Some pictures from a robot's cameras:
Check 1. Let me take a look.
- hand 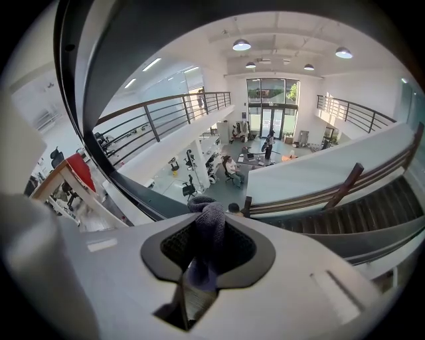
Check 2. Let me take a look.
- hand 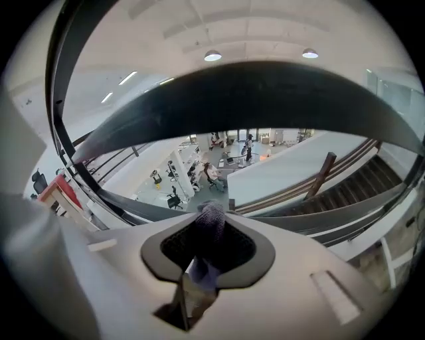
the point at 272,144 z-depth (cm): 666
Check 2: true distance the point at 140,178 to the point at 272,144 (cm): 788
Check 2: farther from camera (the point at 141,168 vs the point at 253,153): point at 253,153
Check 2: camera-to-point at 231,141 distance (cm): 743
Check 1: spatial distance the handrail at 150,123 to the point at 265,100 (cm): 668
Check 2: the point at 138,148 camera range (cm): 192
